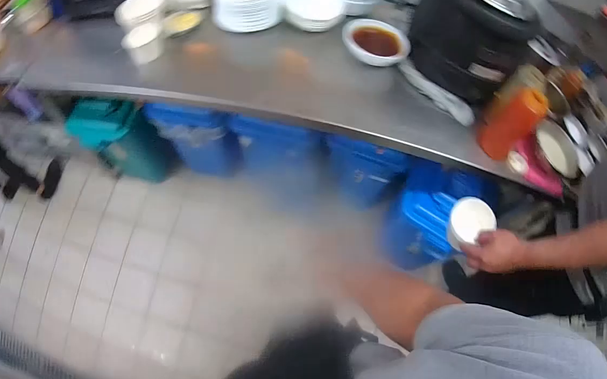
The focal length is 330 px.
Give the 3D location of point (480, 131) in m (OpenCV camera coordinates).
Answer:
(0.477, -0.165, 0.797)

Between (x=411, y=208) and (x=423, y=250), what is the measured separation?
166mm

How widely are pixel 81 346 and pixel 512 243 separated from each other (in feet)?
5.53

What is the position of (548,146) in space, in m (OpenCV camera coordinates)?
(0.650, -0.134, 0.699)

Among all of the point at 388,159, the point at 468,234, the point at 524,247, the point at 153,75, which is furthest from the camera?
the point at 388,159

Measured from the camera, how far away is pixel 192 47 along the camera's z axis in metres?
0.89

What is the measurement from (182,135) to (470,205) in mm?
960

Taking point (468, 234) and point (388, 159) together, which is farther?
point (388, 159)

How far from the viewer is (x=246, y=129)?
1.09 metres

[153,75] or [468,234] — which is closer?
[468,234]

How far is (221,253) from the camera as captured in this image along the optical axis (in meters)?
1.41

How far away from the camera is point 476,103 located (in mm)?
777

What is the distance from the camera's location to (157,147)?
1259 mm

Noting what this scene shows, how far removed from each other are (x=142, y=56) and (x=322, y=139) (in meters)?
0.62

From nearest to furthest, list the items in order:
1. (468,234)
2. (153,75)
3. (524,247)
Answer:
(524,247) < (468,234) < (153,75)

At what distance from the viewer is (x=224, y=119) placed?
1.03 metres

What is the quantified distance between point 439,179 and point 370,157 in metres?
0.24

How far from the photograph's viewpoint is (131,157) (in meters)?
1.29

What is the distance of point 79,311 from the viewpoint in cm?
122.1

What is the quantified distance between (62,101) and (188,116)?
504mm

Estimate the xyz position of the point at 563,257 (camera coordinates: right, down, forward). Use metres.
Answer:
(0.475, 0.106, 0.454)

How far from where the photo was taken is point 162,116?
1019 millimetres
